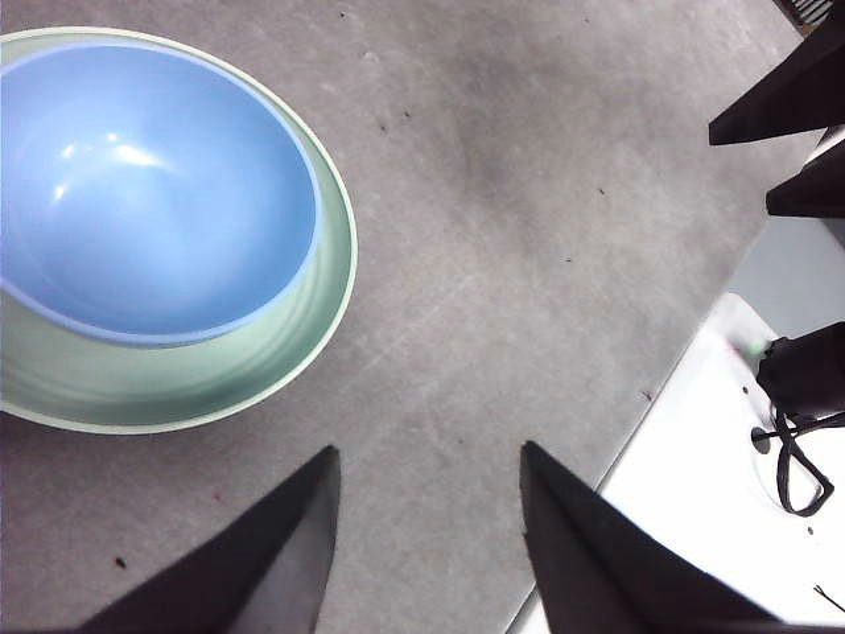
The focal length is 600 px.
approach-axis distance from the gripper tips to the green plate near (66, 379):
103 millimetres
gripper translation to the blue bowl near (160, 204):
132 millimetres to the left; 21 millimetres up; 187 millimetres forward
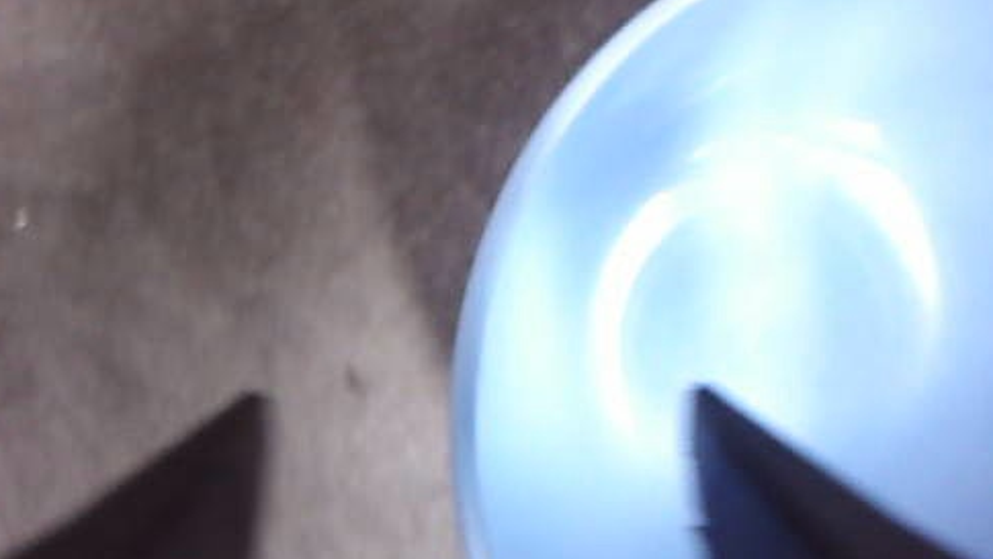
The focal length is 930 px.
approach-axis distance from the gripper tips to the blue bowl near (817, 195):
60 millimetres
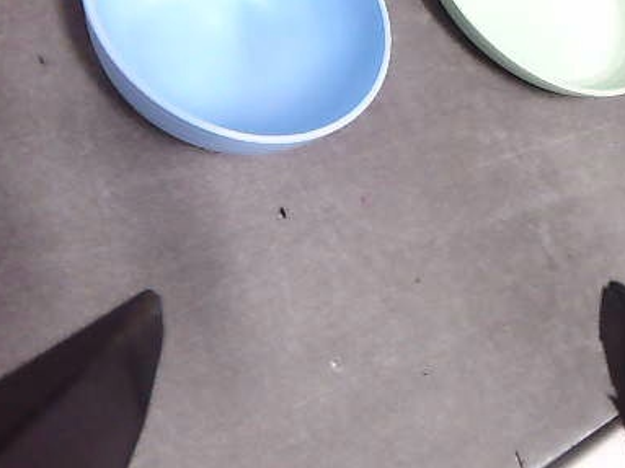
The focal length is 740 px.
approach-axis distance from the gripper tips to the blue bowl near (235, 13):
264 millimetres
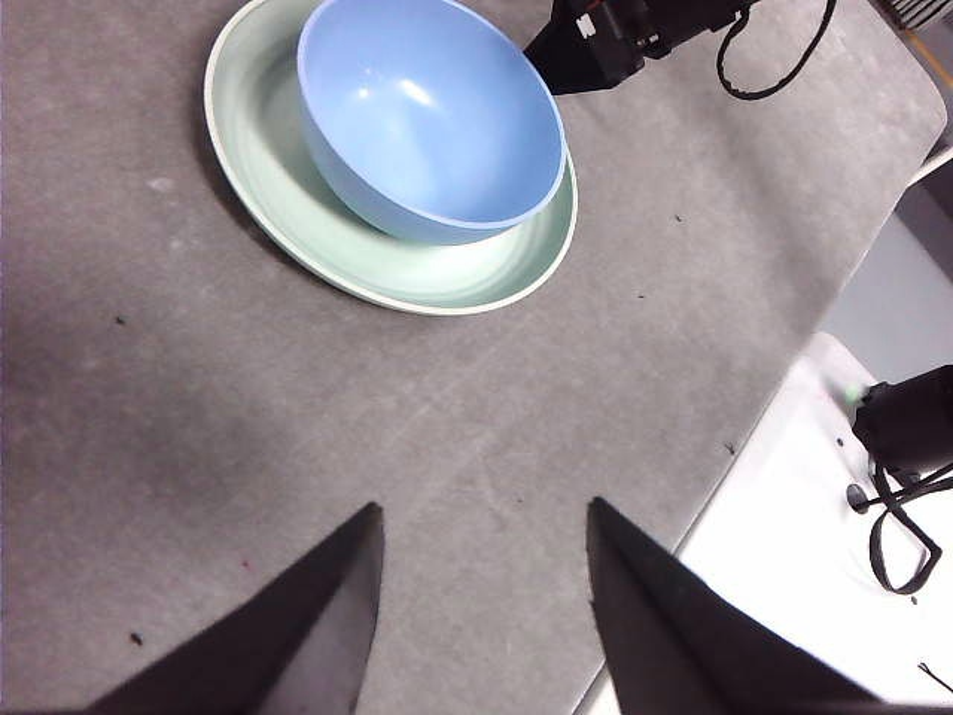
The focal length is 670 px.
approach-axis distance from the gripper tips to the green plate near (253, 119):
244 millimetres
